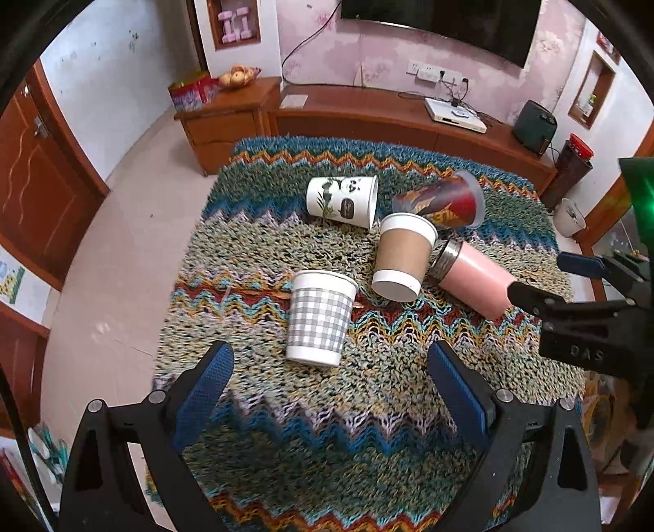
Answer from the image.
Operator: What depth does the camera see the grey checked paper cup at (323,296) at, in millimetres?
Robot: 232 millimetres
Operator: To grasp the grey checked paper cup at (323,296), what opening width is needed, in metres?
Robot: 0.058 metres
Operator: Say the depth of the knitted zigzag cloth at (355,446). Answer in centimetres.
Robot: 22.1 centimetres
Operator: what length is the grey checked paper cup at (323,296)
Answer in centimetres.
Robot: 8.7 centimetres
